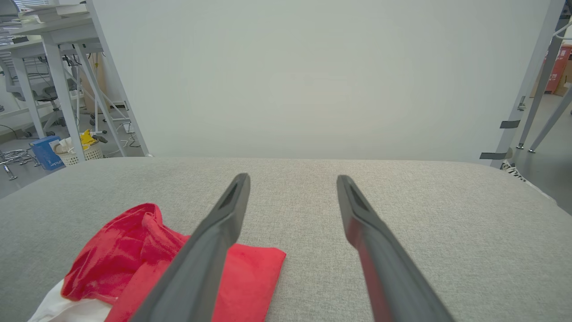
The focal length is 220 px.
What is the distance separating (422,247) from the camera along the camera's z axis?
25.3 cm

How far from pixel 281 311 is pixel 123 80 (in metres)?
0.89

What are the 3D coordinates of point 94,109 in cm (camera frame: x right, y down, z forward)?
(-215.1, -57.9, 241.7)

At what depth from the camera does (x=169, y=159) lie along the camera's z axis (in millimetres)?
532

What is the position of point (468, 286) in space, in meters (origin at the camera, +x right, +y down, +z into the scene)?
(0.183, 0.125, 0.209)

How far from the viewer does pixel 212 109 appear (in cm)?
72.4

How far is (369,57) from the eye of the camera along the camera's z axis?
55.0 cm

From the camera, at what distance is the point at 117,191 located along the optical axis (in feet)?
1.33

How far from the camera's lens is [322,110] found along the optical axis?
642 mm

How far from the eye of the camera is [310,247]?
0.26 metres

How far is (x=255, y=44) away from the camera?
1.953ft

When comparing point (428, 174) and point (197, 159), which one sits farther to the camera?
point (197, 159)

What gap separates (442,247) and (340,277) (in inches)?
5.08

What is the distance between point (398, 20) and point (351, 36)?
0.11 metres

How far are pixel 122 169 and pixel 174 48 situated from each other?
39.6 centimetres

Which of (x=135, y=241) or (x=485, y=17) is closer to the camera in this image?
(x=135, y=241)

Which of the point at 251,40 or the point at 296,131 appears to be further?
the point at 296,131

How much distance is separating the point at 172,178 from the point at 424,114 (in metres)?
0.64

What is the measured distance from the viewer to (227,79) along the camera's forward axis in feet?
2.17

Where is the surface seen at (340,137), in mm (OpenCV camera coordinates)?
(170, -69, 669)

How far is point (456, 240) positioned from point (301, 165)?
0.28 meters

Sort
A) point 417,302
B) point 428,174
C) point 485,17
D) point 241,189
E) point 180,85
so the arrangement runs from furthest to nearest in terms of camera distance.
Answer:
point 180,85, point 485,17, point 428,174, point 241,189, point 417,302

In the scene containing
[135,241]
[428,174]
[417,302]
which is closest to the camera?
[417,302]
